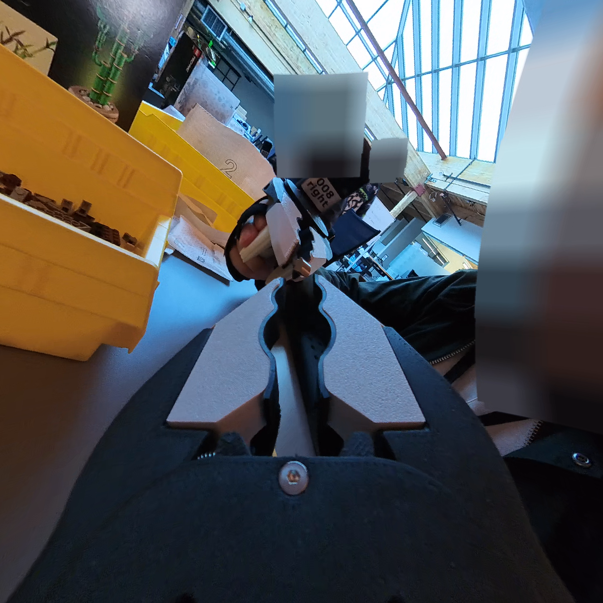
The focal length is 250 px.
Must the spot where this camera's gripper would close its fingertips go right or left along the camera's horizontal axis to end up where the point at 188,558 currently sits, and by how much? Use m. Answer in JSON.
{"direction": "left", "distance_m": 0.018}

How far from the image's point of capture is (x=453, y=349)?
39.1 cm

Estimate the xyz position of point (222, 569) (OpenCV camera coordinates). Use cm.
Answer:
(-1.2, 4.2, 4.0)

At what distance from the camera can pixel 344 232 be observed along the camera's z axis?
1.457 metres

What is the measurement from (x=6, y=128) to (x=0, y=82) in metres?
0.034

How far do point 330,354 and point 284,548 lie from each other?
0.163ft

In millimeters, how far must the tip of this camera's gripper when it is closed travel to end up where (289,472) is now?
112

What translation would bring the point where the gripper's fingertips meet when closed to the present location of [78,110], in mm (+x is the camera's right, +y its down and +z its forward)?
(-205, -162, 81)

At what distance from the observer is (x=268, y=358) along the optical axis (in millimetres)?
82

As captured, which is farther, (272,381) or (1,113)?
(1,113)

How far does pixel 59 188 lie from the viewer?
25.7 cm

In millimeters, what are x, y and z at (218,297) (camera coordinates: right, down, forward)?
(-114, -5, 347)

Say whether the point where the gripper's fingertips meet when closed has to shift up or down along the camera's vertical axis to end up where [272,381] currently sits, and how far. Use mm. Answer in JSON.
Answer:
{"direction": "down", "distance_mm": 38}

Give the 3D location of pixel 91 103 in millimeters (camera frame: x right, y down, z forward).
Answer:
(-270, -256, 326)

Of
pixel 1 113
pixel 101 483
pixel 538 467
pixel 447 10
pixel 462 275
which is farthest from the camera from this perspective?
pixel 447 10

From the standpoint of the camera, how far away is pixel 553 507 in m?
0.232

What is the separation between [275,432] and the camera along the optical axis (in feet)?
0.780

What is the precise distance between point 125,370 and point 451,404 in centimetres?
21.2

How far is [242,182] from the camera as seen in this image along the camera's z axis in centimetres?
59.2

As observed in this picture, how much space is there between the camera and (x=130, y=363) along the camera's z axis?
19.6 centimetres

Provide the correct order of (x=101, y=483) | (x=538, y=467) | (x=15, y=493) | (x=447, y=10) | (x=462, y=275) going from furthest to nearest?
(x=447, y=10)
(x=462, y=275)
(x=538, y=467)
(x=15, y=493)
(x=101, y=483)

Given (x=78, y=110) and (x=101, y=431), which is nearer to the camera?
(x=101, y=431)

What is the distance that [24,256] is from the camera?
4.58 inches

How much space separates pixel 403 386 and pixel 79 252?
150 mm

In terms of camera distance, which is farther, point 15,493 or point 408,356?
point 15,493

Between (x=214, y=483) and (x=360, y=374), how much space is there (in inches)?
1.80

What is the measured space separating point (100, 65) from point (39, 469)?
16.80 inches
